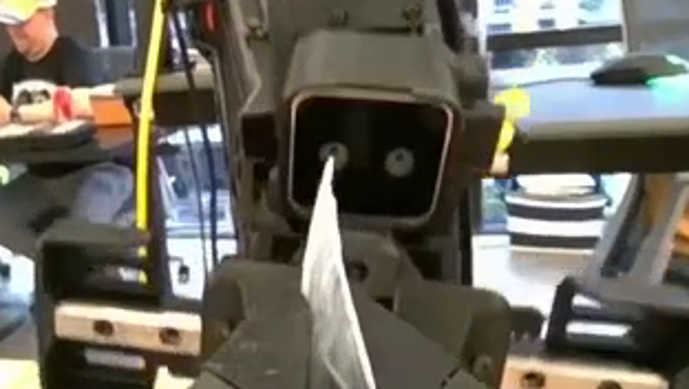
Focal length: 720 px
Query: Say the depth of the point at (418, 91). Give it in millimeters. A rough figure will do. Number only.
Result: 191
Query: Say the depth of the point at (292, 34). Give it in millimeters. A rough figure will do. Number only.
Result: 258
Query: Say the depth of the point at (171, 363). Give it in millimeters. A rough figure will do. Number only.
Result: 209
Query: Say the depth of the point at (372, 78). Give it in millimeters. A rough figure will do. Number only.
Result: 192
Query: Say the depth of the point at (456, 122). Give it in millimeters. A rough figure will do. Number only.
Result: 195
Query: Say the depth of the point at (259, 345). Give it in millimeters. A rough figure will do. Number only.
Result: 81
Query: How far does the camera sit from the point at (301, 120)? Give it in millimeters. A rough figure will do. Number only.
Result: 195
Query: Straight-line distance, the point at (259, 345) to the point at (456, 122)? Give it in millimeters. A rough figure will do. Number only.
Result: 126
